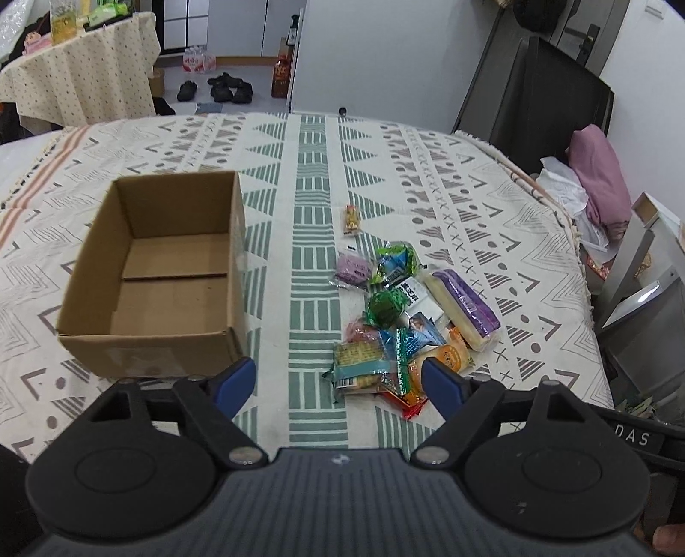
Depth estimate for the patterned cloth at (x=471, y=206), please.
A. 1028mm
B. 4218mm
C. 508mm
D. 2083mm
C
nearer the camera? the spot at (x=153, y=358) or the spot at (x=538, y=327)
A. the spot at (x=153, y=358)
B. the spot at (x=538, y=327)
A
Tell me the distance between the camera and the spot at (x=409, y=75).
A. 2225mm
B. 1325mm
B
Between the spot at (x=455, y=483) and the spot at (x=377, y=52), which is nearer the lens?
A. the spot at (x=377, y=52)
B. the spot at (x=455, y=483)
B
